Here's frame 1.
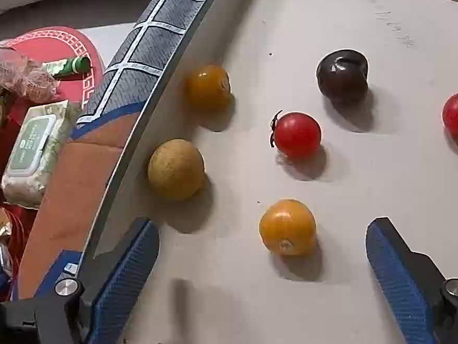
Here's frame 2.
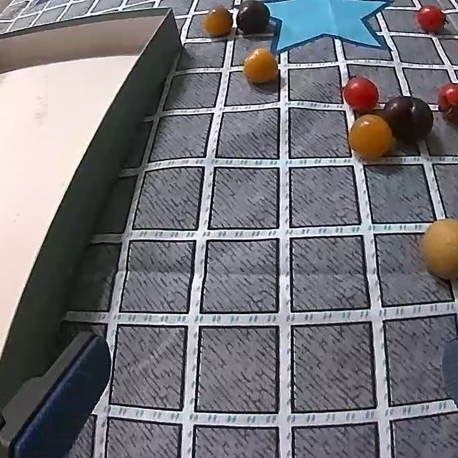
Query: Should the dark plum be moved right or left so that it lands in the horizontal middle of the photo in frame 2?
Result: left
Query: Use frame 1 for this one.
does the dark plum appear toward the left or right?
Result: right
